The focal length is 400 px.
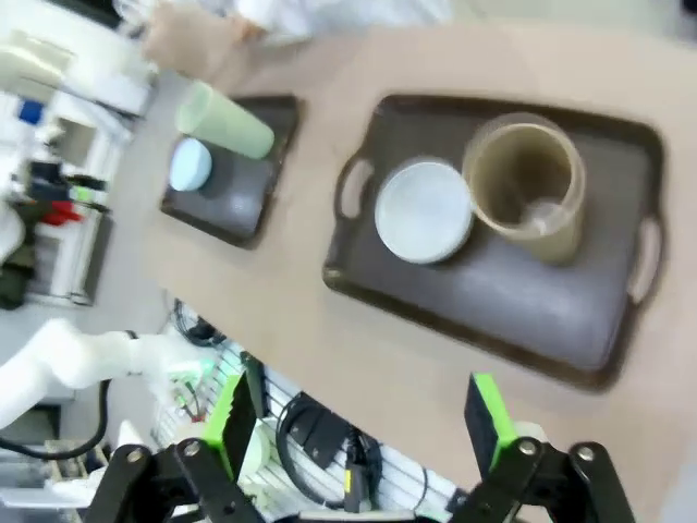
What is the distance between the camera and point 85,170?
311.5 centimetres

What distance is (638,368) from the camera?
320mm

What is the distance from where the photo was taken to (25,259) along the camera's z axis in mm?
2783

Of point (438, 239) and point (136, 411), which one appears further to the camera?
point (136, 411)

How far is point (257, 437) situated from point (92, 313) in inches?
135.77

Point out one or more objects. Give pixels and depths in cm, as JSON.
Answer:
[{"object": "tan cup", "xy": [525, 184], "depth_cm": 36.4}, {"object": "white-grey bowl", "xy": [422, 209], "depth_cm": 46.2}]

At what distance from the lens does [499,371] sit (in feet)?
1.336

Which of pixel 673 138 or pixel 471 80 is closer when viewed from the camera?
pixel 673 138

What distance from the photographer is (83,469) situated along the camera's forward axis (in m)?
2.345

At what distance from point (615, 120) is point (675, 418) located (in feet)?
1.058

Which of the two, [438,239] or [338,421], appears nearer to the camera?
[438,239]

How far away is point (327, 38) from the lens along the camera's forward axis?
649mm

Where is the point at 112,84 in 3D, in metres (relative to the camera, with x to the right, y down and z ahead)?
(-2.325, -1.792, 3.017)

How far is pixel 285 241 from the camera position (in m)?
0.621

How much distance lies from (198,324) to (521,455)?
92.7 centimetres

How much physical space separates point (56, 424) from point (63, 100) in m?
3.626

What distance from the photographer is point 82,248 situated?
3.280 metres

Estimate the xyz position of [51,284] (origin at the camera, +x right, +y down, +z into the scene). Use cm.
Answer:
(-299.9, 14.4, 311.9)
